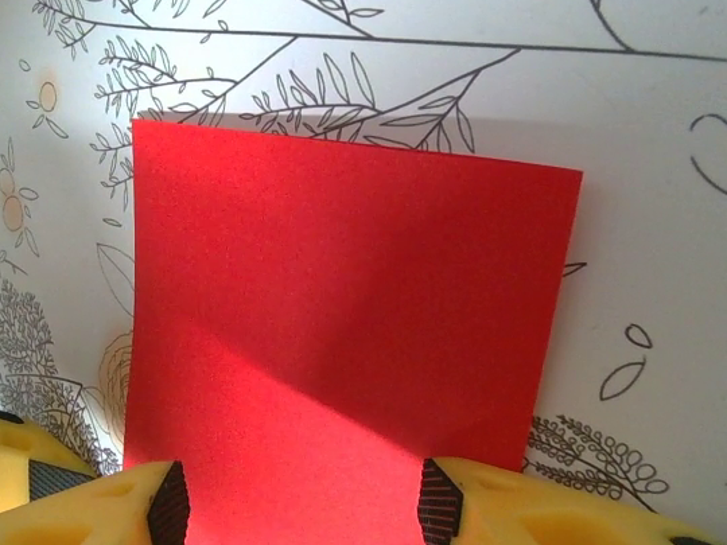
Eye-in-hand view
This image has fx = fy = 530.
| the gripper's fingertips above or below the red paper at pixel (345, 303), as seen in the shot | below |
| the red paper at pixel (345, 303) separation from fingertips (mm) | 33 |
